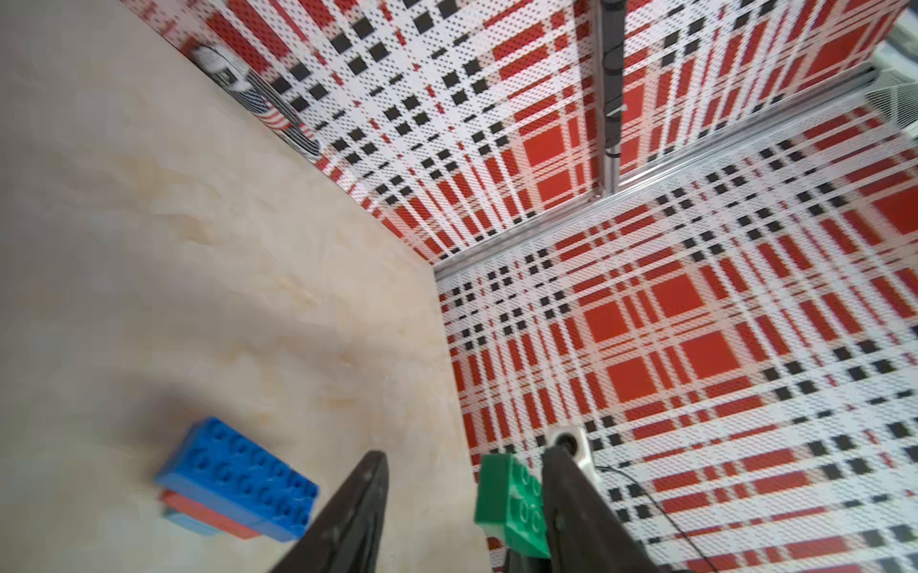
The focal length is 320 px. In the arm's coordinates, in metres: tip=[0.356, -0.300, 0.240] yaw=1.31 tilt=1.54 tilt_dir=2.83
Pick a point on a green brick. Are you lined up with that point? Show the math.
Green brick: pixel (508, 508)
Where the gripper would land if it went straight down: below the picture
Offset right in the picture ≈ 0.083 m
Offset up in the picture ≈ 0.030 m
Picture right, in the arm's axes = (cos(yaw), sin(yaw)) = (cos(1.31), sin(1.31)) = (0.258, 0.966)
Picture up, in the arm's axes = (-sin(yaw), cos(yaw)) = (-0.966, 0.258)
Move = offset right × picture right + offset up × picture up = 0.083 × (0.258, 0.966) + 0.030 × (-0.966, 0.258) = (-0.008, 0.088) m
Target = tip + move = (0.356, -0.300) + (-0.008, 0.088) = (0.348, -0.212) m
Distance to move = √((-0.008)² + 0.088²) = 0.088 m
Lined up (within 0.02 m)? 0.088 ≥ 0.02, so no
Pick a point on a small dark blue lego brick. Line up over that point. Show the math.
Small dark blue lego brick: pixel (221, 470)
Where the gripper would land if it went straight down: below the picture
Offset right in the picture ≈ 0.016 m
Offset up in the picture ≈ 0.053 m
Picture right, in the arm's axes = (cos(yaw), sin(yaw)) = (cos(1.31), sin(1.31)) = (0.258, 0.966)
Picture up, in the arm's axes = (-sin(yaw), cos(yaw)) = (-0.966, 0.258)
Move = offset right × picture right + offset up × picture up = 0.016 × (0.258, 0.966) + 0.053 × (-0.966, 0.258) = (-0.047, 0.029) m
Target = tip + move = (0.356, -0.300) + (-0.047, 0.029) = (0.309, -0.271) m
Distance to move = √((-0.047)² + 0.029²) = 0.055 m
Lined up before moving (within 0.02 m)? 0.055 ≥ 0.02, so no
